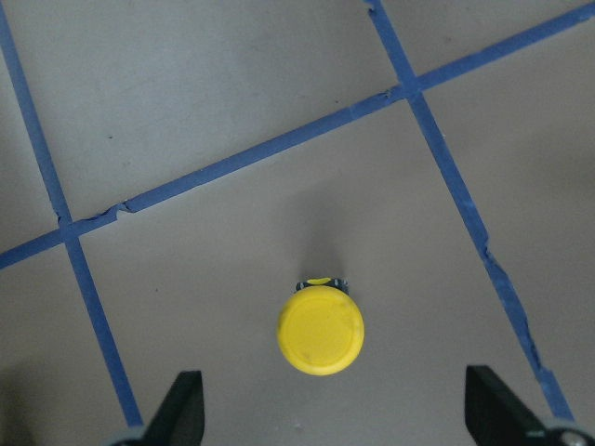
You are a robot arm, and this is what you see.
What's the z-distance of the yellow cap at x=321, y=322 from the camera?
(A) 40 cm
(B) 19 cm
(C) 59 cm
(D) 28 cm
(B)
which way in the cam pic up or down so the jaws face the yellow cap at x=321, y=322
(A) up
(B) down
(A)
